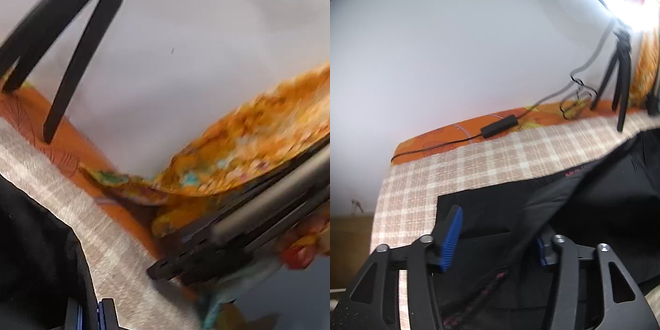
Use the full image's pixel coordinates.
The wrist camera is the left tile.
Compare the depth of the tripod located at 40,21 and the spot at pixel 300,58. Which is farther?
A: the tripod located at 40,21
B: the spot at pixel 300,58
B
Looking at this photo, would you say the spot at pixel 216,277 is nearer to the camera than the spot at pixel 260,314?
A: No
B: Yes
B
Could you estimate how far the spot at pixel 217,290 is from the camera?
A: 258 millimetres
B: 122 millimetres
A
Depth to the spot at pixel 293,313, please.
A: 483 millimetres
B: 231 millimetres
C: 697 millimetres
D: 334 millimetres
D
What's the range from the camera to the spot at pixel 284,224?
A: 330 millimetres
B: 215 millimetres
B
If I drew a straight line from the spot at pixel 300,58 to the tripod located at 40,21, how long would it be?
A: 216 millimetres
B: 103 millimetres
A
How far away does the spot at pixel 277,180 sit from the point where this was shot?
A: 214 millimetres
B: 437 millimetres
A
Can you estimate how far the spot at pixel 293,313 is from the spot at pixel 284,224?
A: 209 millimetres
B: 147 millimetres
A
